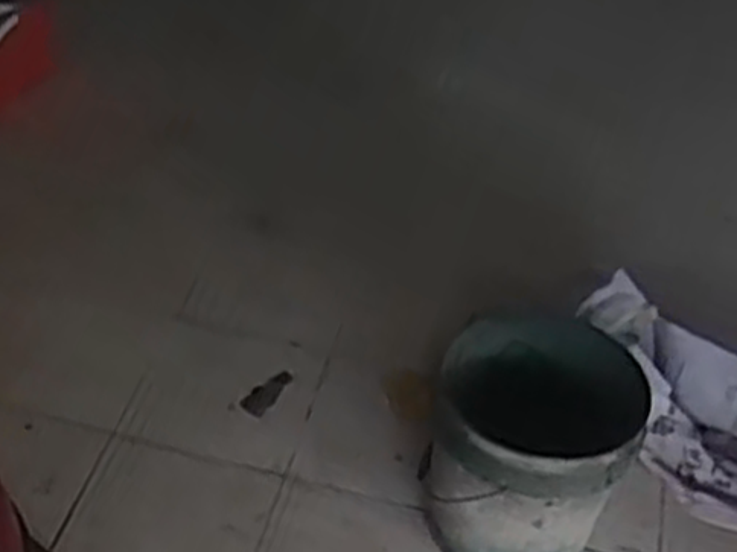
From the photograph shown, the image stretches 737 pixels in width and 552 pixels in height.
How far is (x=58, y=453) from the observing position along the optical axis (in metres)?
1.999

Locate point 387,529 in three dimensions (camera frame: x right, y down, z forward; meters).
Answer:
(0.033, 0.437, 1.915)

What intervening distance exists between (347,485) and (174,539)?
32.9 centimetres

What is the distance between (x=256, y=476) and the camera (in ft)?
6.561

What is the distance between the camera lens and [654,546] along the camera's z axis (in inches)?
77.39

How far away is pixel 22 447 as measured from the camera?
6.563 feet

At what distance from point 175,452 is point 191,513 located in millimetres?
163

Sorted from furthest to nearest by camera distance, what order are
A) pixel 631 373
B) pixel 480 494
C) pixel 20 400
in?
pixel 20 400
pixel 631 373
pixel 480 494

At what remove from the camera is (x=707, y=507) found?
6.769 feet

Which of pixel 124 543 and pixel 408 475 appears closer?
pixel 124 543

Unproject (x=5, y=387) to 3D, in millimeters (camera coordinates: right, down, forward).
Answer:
(-708, 216, 2144)

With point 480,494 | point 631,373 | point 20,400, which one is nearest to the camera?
point 480,494

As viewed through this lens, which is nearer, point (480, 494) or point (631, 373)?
point (480, 494)

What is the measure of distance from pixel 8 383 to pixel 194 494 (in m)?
0.467

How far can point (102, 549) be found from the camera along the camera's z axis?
184.1 cm

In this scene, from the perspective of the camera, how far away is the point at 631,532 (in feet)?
6.483

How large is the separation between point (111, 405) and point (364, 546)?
1.865ft

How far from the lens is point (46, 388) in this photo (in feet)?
6.999

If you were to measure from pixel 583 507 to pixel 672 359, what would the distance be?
2.111 ft

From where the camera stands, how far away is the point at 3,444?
200.4cm

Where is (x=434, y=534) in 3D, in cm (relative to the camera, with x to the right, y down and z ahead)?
(11.1, 43.5, 187.7)

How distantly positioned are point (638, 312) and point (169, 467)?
0.963m
